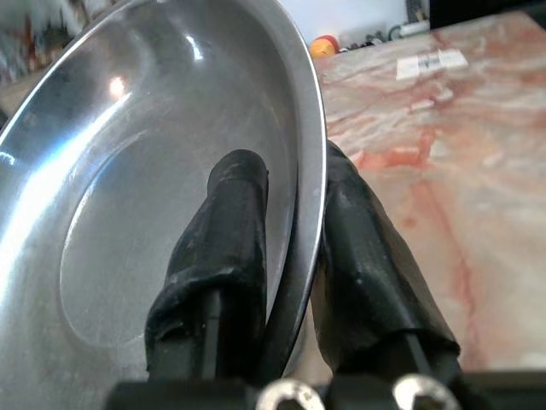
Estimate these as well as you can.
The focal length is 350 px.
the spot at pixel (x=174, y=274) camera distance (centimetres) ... 6.3
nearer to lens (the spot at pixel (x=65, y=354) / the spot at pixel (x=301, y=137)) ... spot at pixel (x=301, y=137)
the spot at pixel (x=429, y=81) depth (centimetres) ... 48.8
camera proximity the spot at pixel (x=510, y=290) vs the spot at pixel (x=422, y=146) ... spot at pixel (x=510, y=290)
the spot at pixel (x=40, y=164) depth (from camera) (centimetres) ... 18.5
